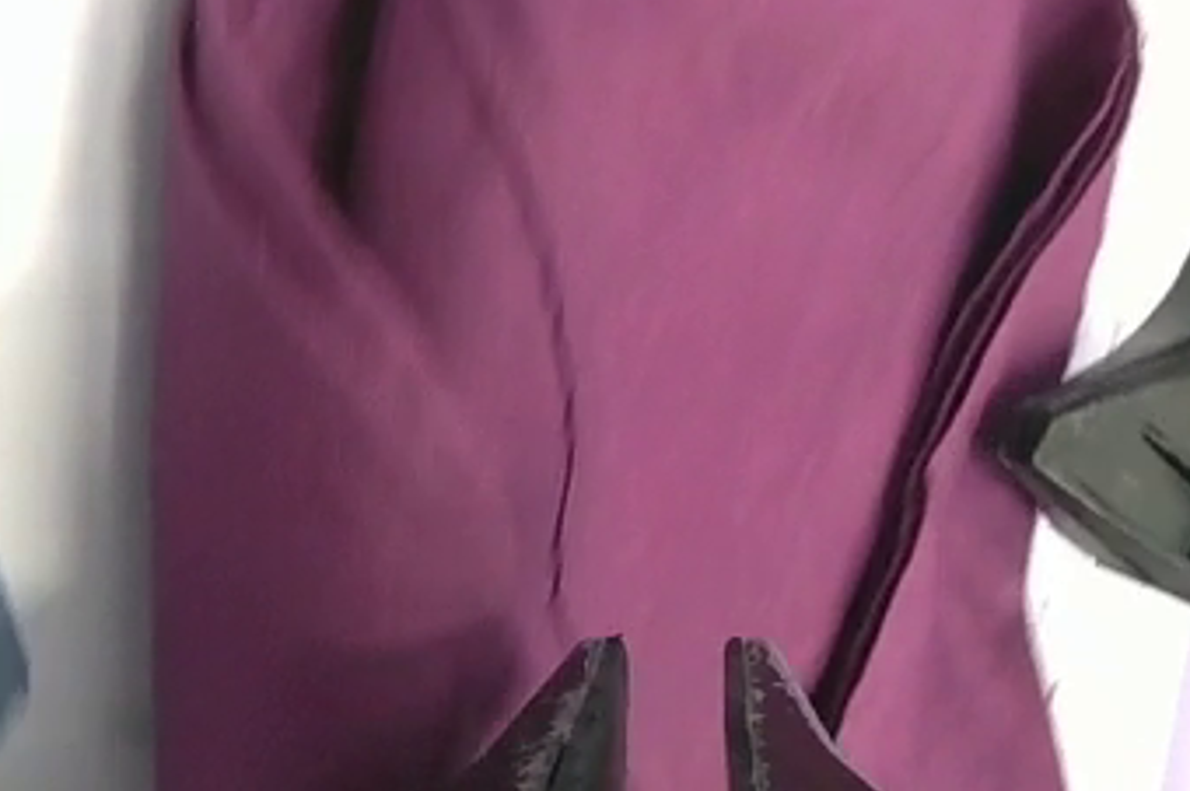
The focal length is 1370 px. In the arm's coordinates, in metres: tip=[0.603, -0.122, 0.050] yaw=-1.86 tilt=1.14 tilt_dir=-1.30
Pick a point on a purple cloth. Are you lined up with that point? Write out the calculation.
Purple cloth: pixel (656, 64)
Going straight down, the gripper lands at: (522, 606)
Offset right in the picture ≈ 0.043 m
Offset up in the picture ≈ 0.057 m
Picture right, in the arm's axes = (cos(yaw), sin(yaw)) = (cos(-1.86), sin(-1.86)) = (-0.285, -0.958)
Picture up, in the arm's axes = (-sin(yaw), cos(yaw)) = (0.958, -0.285)
Move = offset right × picture right + offset up × picture up = 0.043 × (-0.285, -0.958) + 0.057 × (0.958, -0.285) = (0.042, -0.057) m
Goal = tip + move = (0.603, -0.122) + (0.042, -0.057) = (0.645, -0.179) m
Distance to move = √(0.042² + (-0.057)²) = 0.071 m
Lined up (within 0.02 m)? 0.071 ≥ 0.02, so no
